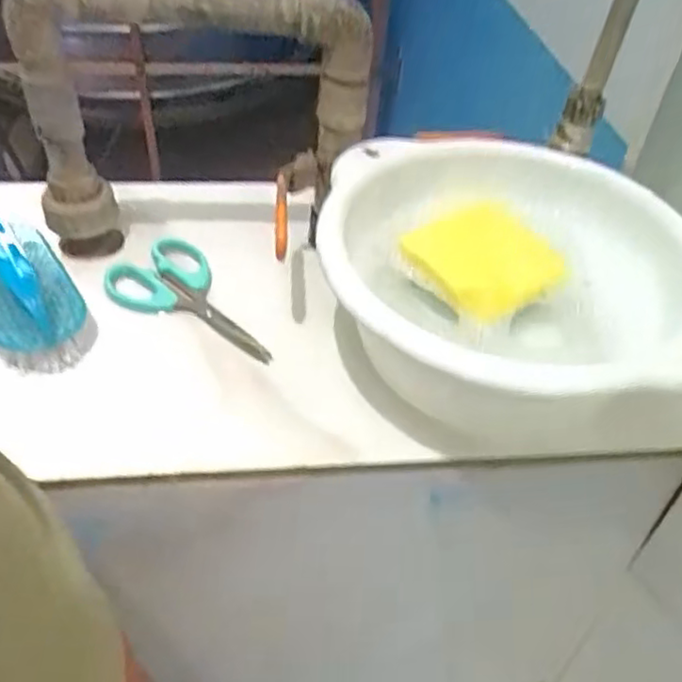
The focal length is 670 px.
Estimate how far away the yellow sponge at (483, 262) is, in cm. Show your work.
Edges: (440, 214), (530, 304)
Actual size ≈ 7.5 cm
Apparent size = √((530 - 440)² + (304 - 214)²) = 127 px
Depth = focal length · actual size / apparent size = 670 · 7.5 / 127 = 39.6 cm
